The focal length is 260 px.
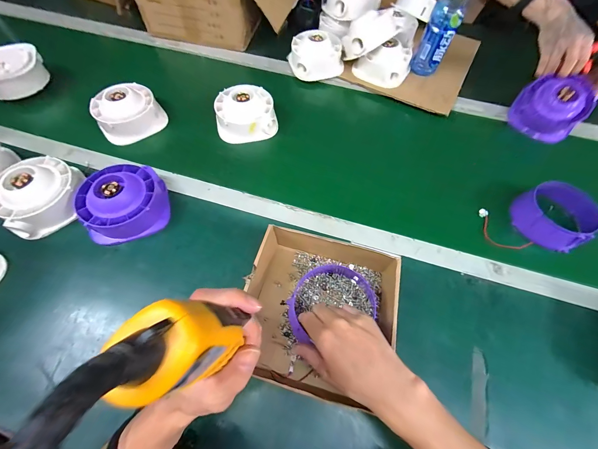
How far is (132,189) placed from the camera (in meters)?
0.441

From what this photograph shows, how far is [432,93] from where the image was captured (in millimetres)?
676

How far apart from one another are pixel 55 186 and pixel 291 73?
57.6 cm

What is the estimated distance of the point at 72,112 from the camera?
70.3 centimetres

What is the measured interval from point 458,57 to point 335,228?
0.679m

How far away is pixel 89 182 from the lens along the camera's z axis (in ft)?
1.455

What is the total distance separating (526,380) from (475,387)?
0.269ft

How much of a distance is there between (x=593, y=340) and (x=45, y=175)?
937mm

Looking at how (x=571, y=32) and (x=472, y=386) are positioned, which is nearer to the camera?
(x=472, y=386)

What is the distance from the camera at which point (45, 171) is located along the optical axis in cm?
45.2

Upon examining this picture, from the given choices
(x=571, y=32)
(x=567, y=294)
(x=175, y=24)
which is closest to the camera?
(x=567, y=294)

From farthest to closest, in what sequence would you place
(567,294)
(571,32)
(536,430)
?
1. (571,32)
2. (567,294)
3. (536,430)

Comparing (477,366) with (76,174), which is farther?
(76,174)

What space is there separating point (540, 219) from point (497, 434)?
1.185 feet

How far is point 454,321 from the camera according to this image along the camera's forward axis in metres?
0.416

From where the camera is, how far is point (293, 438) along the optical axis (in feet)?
1.148

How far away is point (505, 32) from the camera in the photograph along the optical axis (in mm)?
679

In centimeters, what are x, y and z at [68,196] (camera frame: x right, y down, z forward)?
(-39.6, -4.7, 45.1)

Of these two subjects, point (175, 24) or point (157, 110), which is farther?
point (175, 24)

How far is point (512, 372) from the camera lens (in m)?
0.383

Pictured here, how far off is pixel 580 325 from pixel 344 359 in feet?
1.446

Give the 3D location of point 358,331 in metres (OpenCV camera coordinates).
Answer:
(0.064, 0.113, 0.277)

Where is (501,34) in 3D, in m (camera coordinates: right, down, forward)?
(0.533, -0.498, 0.688)
